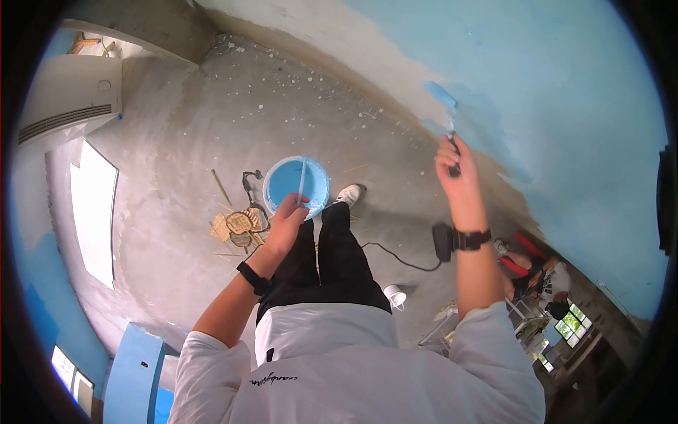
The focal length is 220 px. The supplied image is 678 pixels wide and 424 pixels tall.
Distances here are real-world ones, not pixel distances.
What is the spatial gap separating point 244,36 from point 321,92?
523 millimetres

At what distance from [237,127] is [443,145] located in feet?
3.170

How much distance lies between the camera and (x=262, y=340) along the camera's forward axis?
1.441ft

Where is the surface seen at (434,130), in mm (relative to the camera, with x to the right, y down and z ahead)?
(391, -299, 833)

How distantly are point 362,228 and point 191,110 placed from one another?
3.999ft

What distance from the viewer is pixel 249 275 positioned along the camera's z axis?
35.2 cm

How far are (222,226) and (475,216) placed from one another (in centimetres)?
124.5

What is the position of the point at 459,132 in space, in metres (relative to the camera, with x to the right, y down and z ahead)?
(0.438, -0.259, 0.706)

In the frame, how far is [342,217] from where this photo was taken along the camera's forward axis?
3.510 feet

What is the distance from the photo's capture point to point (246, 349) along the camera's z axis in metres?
0.295

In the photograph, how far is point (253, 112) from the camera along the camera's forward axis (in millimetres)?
964

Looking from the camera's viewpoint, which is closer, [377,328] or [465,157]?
[465,157]

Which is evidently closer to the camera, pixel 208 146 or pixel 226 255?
pixel 208 146

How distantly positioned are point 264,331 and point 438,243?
456 millimetres

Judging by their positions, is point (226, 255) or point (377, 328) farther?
point (226, 255)

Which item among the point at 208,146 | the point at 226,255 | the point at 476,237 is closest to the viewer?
the point at 476,237

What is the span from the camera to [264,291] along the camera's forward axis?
1.207 feet

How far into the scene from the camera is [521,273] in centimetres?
156.4

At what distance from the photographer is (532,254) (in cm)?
156.4

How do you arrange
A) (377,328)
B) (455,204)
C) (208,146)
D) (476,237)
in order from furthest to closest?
(208,146) → (377,328) → (455,204) → (476,237)

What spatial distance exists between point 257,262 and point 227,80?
3.139 feet

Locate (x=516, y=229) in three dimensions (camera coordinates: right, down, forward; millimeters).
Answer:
(1933, 315, 1839)

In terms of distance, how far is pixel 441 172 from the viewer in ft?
1.211
